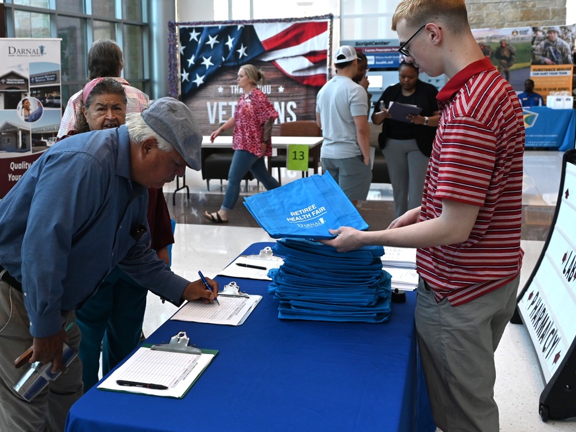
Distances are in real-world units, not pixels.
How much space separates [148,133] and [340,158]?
3536mm

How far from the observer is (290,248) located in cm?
171

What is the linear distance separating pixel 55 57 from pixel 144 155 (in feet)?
20.6

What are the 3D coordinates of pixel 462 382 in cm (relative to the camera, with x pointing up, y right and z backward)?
(-42, 44, -155)

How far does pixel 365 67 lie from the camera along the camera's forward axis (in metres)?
5.38

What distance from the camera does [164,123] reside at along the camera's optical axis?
4.46 feet

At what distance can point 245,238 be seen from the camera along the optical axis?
5423 mm

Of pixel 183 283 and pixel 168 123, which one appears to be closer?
pixel 168 123

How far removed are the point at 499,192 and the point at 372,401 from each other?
1.86ft

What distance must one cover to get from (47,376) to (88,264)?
11.4 inches

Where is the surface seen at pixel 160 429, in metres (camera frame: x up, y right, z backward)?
(-0.40, -0.24, -1.15)

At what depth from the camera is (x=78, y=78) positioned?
36.6ft

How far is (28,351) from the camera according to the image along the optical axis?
4.73ft

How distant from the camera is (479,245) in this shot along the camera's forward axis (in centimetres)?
147

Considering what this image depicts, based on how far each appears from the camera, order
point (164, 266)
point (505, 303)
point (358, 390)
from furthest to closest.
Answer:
point (164, 266)
point (505, 303)
point (358, 390)

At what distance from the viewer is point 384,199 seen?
727cm

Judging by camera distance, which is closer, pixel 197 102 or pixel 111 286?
pixel 111 286

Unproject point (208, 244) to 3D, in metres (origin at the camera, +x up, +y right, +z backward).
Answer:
(-0.24, -0.68, -5.24)

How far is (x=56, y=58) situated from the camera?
7.02 meters

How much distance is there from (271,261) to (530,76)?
11.2m

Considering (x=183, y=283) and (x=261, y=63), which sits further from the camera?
(x=261, y=63)

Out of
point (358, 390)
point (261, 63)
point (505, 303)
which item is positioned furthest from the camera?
point (261, 63)

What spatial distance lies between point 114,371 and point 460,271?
840 millimetres
